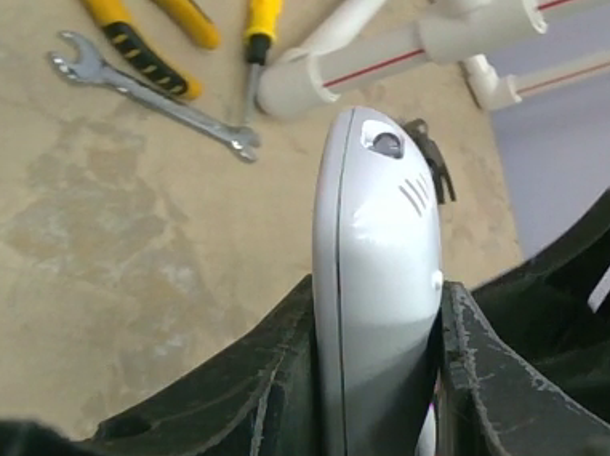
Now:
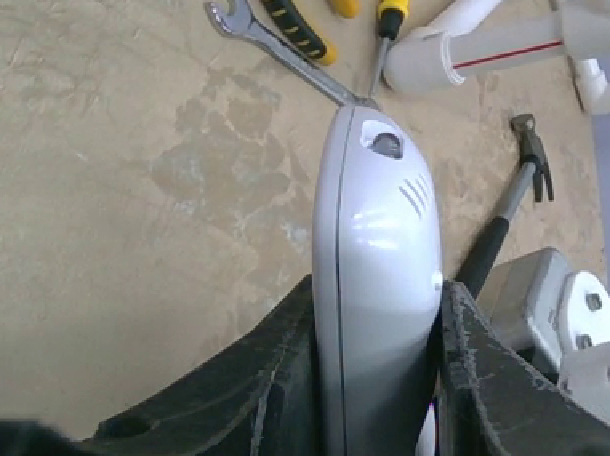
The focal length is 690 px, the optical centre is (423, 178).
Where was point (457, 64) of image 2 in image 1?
[328, 82]
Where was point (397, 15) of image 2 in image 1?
[264, 39]
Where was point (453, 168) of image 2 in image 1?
hidden
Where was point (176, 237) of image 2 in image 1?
[41, 299]
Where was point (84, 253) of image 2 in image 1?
out of view
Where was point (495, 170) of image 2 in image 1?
hidden
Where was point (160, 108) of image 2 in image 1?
[7, 168]
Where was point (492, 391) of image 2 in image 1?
on the gripper
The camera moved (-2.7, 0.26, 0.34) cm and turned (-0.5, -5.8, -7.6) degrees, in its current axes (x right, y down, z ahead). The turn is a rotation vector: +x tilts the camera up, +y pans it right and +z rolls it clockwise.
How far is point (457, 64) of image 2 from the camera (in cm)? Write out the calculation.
Match in image 1: (328, 82)
Lens distortion: small
Corrected for the turn = (328, 82) rotated by (0.5, 5.8, 7.6) degrees = (412, 70)
Shift in x = 412 − 457 = -45 px
Pixels from centre = 412 − 423 = -11 px
Depth = (focal length × move right − pixels from centre × move ahead) ÷ shift = (690 × (-2.7) − (-11) × 0.34) ÷ (-45) = (-1863 − (-3.74)) ÷ (-45) = -1859.26 ÷ (-45) = 41.3 cm
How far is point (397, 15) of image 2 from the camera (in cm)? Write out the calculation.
Match in image 1: (264, 39)
Lens distortion: small
Corrected for the turn = (264, 39) rotated by (0.5, 5.8, 7.6) degrees = (355, 20)
Shift in x = 355 − 397 = -42 px
Pixels from centre = 355 − 423 = -68 px
Depth = (focal length × move right − pixels from centre × move ahead) ÷ shift = (690 × (-2.7) − (-68) × 0.34) ÷ (-42) = (-1863 − (-23.12)) ÷ (-42) = -1839.88 ÷ (-42) = 43.8 cm
